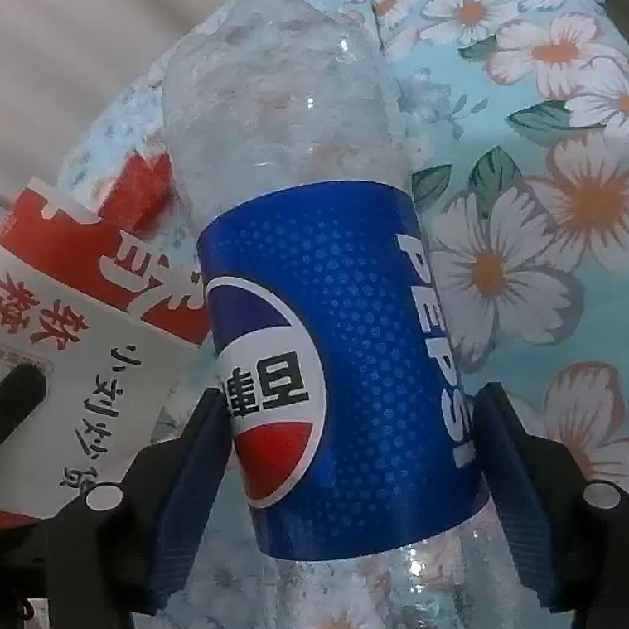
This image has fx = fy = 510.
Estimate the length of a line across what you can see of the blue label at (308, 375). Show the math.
Real span ≈ 5.0 cm
Edges: (226, 394), (449, 344)
Span in the image = √((449 − 226)² + (394 − 344)²) = 229 px
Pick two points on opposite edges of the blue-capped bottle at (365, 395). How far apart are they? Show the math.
Real span ≈ 5.1 cm
Edges: (232, 428), (458, 373)
Span in the image = √((458 − 232)² + (428 − 373)²) = 233 px
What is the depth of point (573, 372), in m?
0.156
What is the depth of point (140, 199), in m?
0.356
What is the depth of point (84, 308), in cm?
18.9
